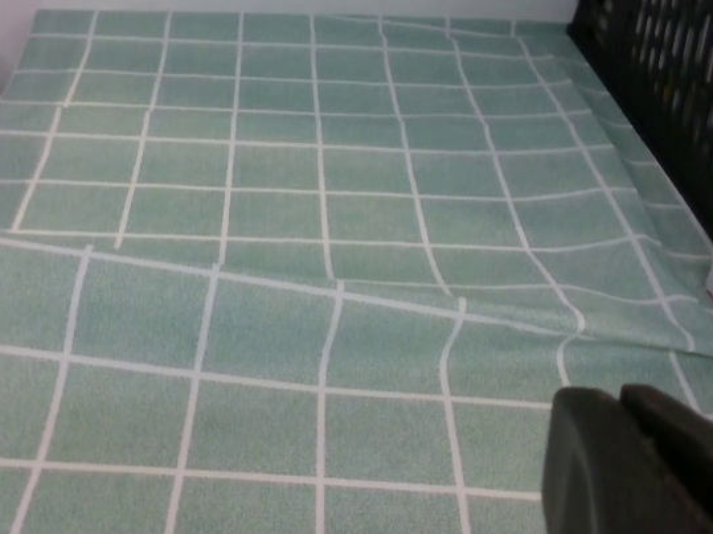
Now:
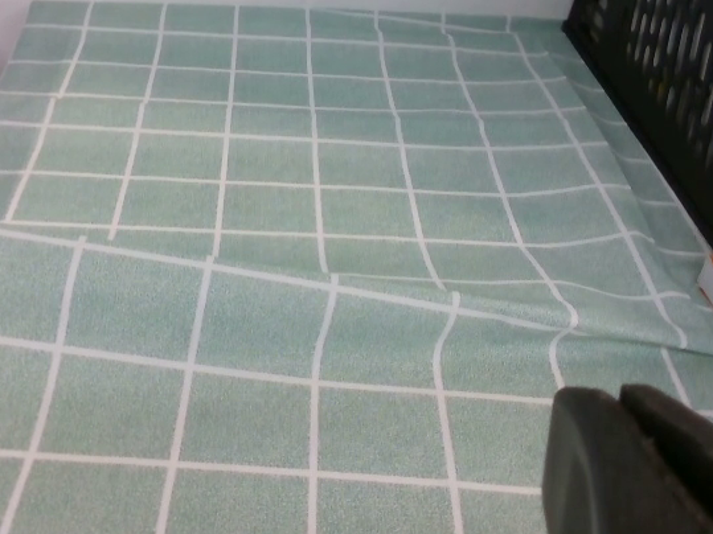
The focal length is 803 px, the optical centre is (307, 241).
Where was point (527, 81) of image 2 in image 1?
[532, 84]
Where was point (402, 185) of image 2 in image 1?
[408, 190]
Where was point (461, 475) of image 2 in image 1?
[468, 481]
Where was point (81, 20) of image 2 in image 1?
[86, 29]
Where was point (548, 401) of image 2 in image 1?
[551, 404]
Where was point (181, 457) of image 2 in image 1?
[188, 466]
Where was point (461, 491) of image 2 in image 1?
[468, 497]
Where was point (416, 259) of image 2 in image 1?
[422, 265]
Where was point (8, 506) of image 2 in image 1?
[16, 516]
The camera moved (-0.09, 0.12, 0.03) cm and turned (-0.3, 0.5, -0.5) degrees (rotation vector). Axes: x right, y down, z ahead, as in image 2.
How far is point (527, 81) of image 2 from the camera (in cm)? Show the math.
Match in image 1: (532, 84)
Lens distortion: small
With the camera's turn undone = (532, 84) rotated by (0.3, -0.5, 0.5) degrees = (526, 82)
Parallax in x = 526 - 527 = -1 px, too small to triangulate
Estimated depth ~ 52.3 cm
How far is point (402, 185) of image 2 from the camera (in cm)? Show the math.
Match in image 1: (408, 190)
Lens distortion: small
With the camera's turn undone = (408, 190) rotated by (0.3, -0.5, 0.5) degrees = (401, 187)
Parallax in y = 187 - 185 = 2 px, too small to triangulate
Estimated depth ~ 42.3 cm
